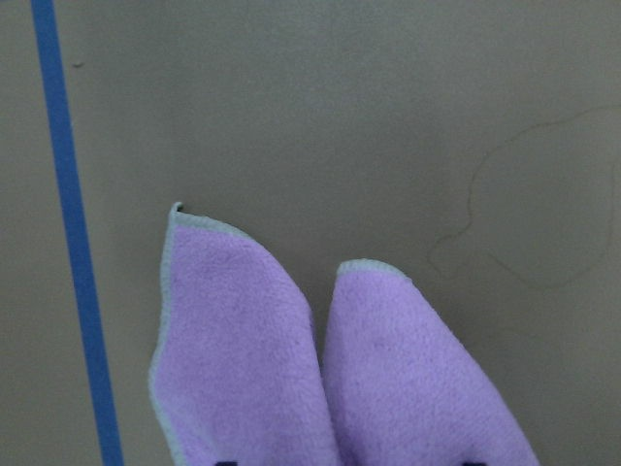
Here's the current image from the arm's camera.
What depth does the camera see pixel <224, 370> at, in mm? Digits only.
170
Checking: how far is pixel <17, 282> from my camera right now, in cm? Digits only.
20.3
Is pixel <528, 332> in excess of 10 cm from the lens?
Yes.
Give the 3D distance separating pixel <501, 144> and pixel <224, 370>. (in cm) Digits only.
14.5
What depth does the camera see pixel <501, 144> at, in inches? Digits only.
7.5
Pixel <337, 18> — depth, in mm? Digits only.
189
